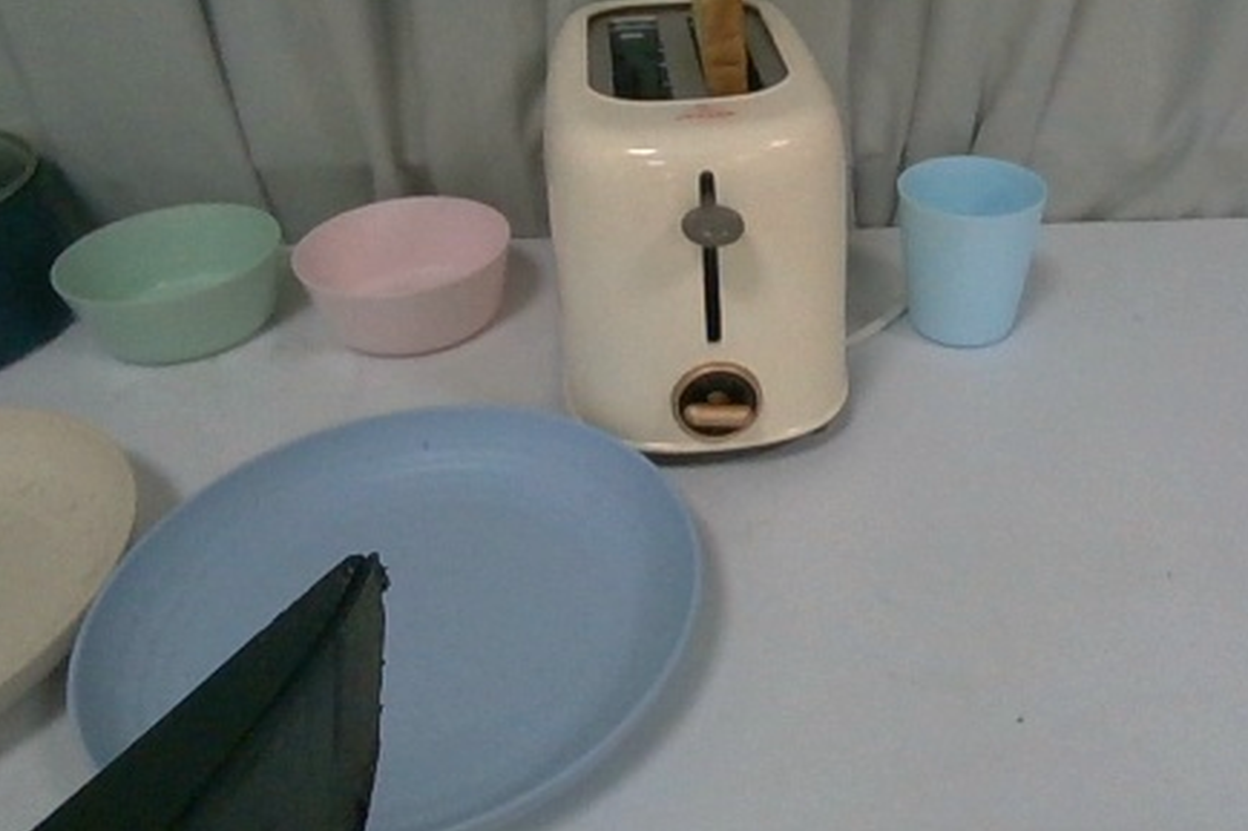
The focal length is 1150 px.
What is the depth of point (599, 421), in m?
0.524
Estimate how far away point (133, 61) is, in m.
0.638
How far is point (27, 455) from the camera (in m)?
0.525
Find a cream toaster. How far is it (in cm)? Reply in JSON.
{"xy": [697, 202], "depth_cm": 46.3}
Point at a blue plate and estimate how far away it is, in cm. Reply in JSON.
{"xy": [536, 547], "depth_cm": 48.2}
